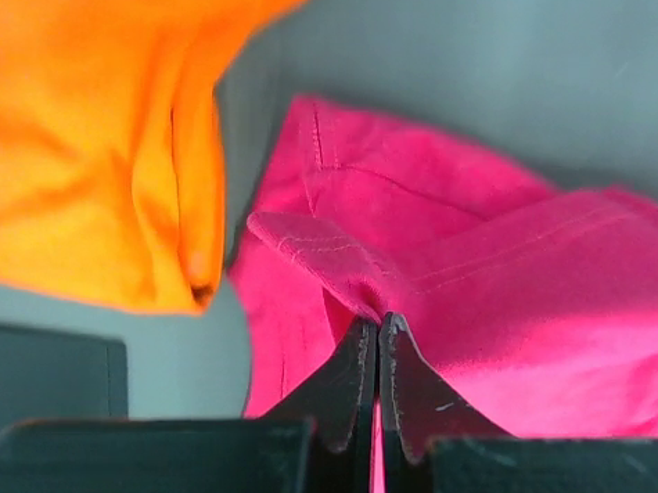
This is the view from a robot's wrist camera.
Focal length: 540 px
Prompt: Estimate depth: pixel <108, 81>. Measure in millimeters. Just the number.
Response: 218

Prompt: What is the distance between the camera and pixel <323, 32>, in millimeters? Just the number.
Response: 234

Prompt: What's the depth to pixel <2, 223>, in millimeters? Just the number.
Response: 237

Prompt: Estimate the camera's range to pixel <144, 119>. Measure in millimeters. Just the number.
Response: 225

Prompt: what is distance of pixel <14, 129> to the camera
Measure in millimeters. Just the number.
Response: 221

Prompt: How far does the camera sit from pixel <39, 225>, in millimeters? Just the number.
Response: 239

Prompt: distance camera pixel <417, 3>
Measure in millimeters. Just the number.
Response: 228

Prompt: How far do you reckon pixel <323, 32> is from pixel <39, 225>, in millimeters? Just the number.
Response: 146

